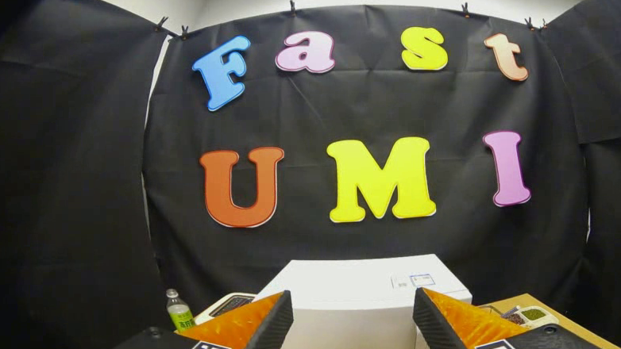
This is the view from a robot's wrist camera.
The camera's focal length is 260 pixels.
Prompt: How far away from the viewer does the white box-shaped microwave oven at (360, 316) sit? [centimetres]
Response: 34.8

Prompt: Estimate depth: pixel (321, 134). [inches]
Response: 32.0

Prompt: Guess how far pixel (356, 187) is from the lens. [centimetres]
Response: 78.2

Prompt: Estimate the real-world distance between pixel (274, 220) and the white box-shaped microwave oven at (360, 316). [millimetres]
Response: 503

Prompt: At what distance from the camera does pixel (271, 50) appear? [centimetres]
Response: 87.1

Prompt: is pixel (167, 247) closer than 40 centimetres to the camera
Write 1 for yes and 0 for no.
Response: 0

